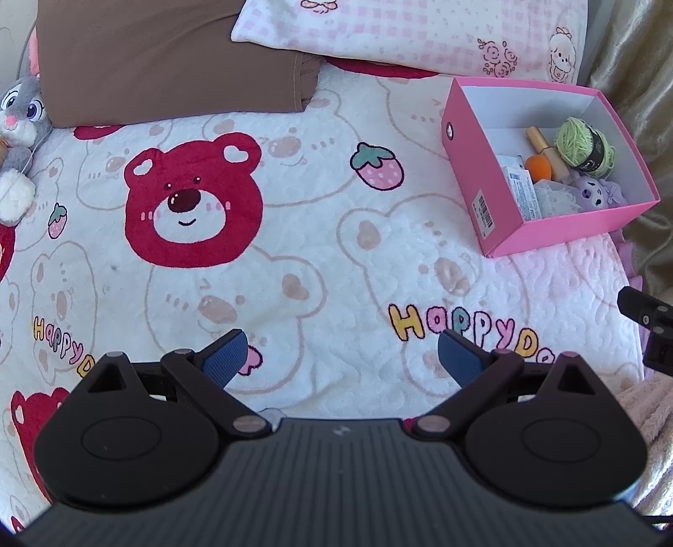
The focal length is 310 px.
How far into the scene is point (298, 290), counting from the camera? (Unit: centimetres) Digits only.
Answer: 35.1
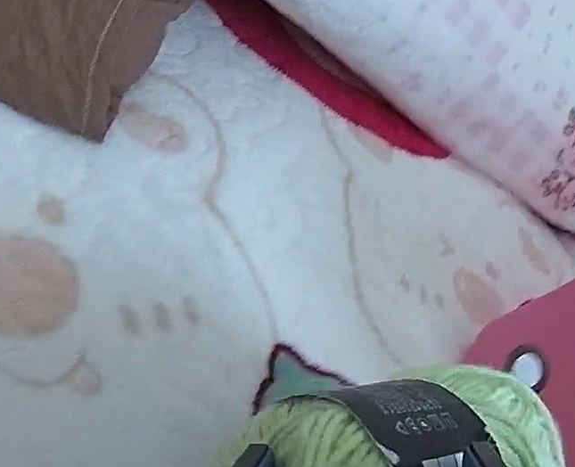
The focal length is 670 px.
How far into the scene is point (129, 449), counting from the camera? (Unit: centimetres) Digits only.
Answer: 20.1
